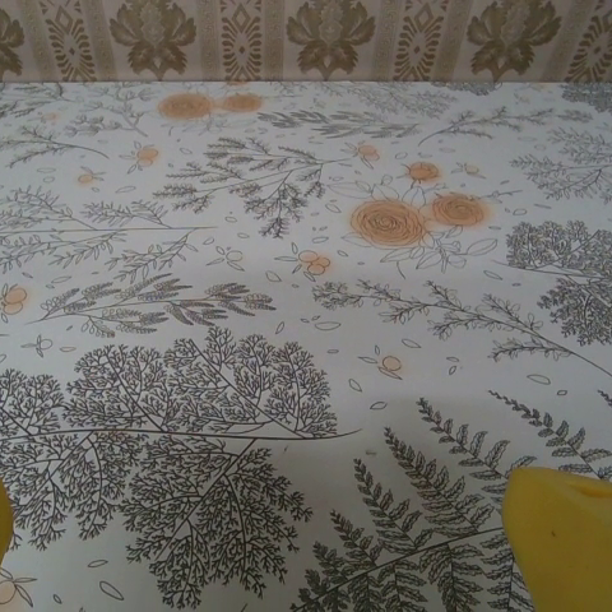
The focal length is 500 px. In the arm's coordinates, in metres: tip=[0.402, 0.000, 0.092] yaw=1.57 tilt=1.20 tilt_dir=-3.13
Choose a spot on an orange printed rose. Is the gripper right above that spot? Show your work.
Orange printed rose: pixel (384, 222)
Spot straight below the gripper: (262, 602)
Gap right in the image ≈ 0.071 m
Gap up in the image ≈ 0.179 m
Image right, in the arm's axes = (cos(yaw), sin(yaw)) = (cos(1.57), sin(1.57)) = (0.001, 1.000)
Image up, in the arm's axes = (-sin(yaw), cos(yaw)) = (-1.000, 0.001)
Move = gap right · image right + gap up · image up = 0.071 · (0.001, 1.000) + 0.179 · (-1.000, 0.001) = (-0.179, 0.071) m
Goal = tip + move = (0.402, 0.000) + (-0.179, 0.071) = (0.223, 0.071) m
Distance to move = √((-0.179)² + 0.071²) = 0.193 m
Lined up (within 0.02 m)? 0.193 ≥ 0.02, so no
